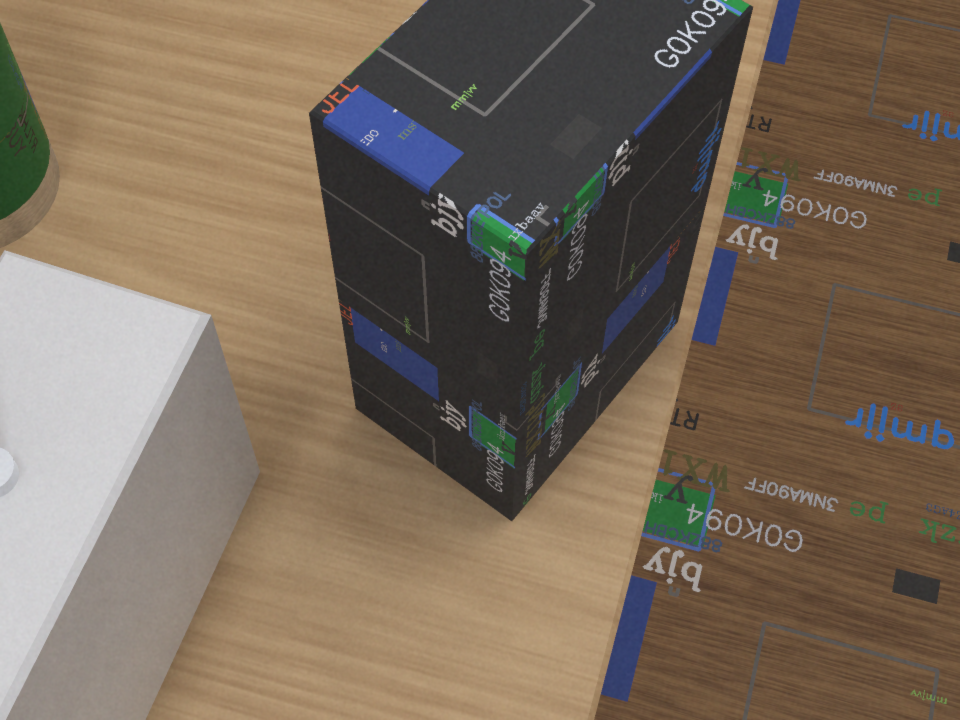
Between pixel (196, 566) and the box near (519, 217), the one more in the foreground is the box near (519, 217).
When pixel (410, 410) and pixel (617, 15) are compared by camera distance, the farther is pixel (410, 410).
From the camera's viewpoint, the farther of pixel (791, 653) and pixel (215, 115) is pixel (791, 653).
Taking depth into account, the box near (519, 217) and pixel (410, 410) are 13.8 centimeters apart.
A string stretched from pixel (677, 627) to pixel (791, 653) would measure 11.0 centimeters.
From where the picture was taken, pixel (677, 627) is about 141.5 centimeters away.
